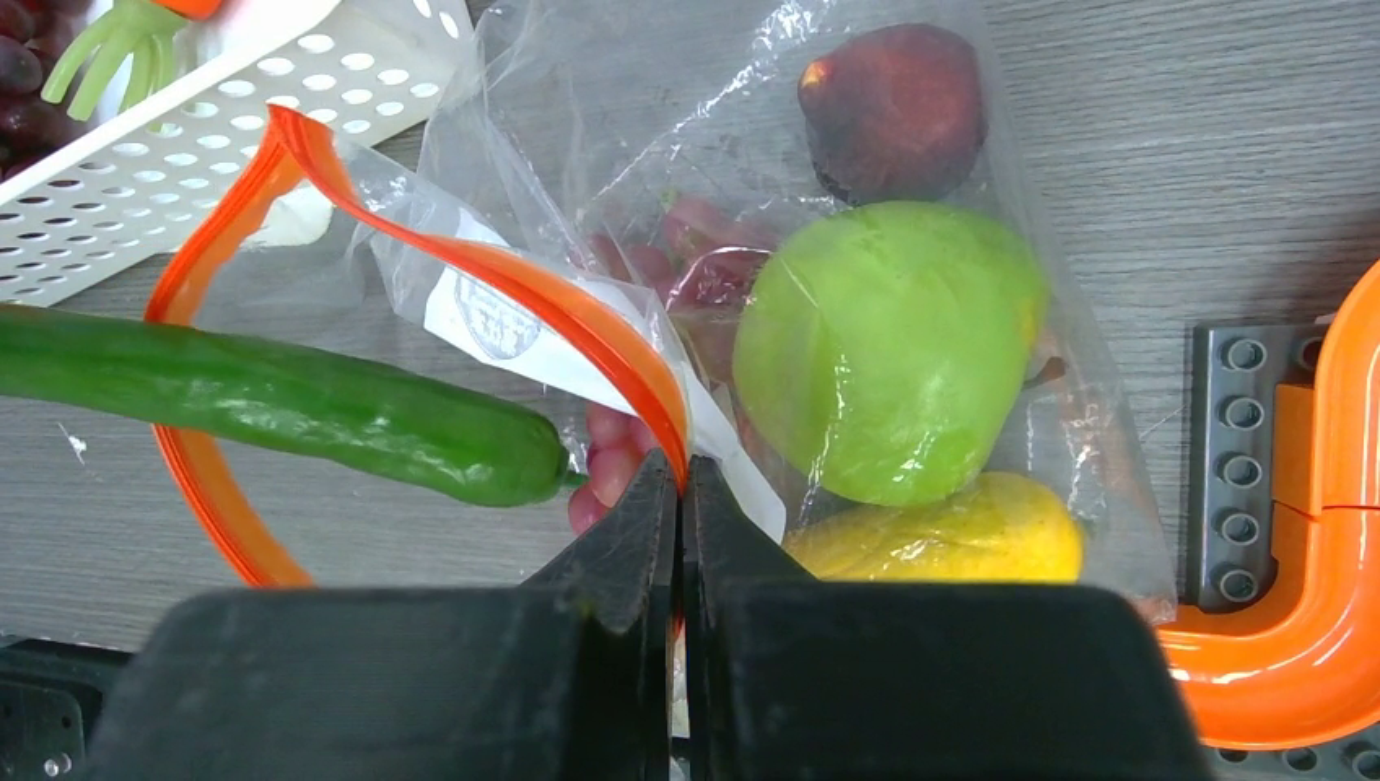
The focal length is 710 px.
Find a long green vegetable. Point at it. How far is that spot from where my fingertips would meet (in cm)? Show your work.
Where the fingertips would meet: at (679, 472), depth ≈ 14.9 cm
Long green vegetable: at (280, 397), depth ≈ 15.7 cm
Ahead = object depth - fingertip depth = 15.7 - 14.9 = 0.8 cm
Right of the fingertips ≈ -9.0 cm
Down from the fingertips ≈ -1.6 cm
Distance = √(ahead² + right² + down²) = √(0.8² + (-9.0)² + (-1.6)²) = 9.2 cm
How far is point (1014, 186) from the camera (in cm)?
21.1
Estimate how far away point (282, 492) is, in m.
0.300
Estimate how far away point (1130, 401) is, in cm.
20.8
